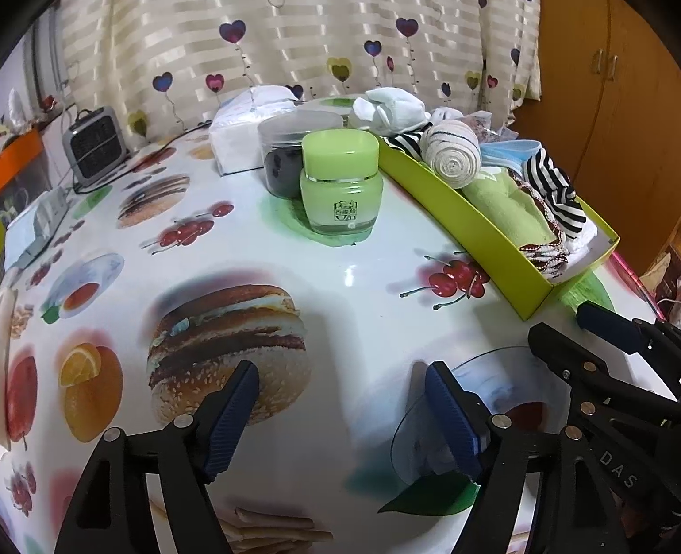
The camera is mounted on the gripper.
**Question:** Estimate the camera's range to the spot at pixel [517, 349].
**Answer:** It's about 124 millimeters away.

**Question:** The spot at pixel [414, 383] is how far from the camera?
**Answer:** The spot at pixel [414, 383] sits about 116 millimeters away.

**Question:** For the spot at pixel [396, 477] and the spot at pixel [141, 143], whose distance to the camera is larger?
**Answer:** The spot at pixel [141, 143] is farther.

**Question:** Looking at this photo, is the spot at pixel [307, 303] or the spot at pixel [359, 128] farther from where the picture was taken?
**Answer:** The more distant is the spot at pixel [359, 128].

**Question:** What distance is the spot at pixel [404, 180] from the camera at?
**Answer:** Somewhere near 217 millimeters.

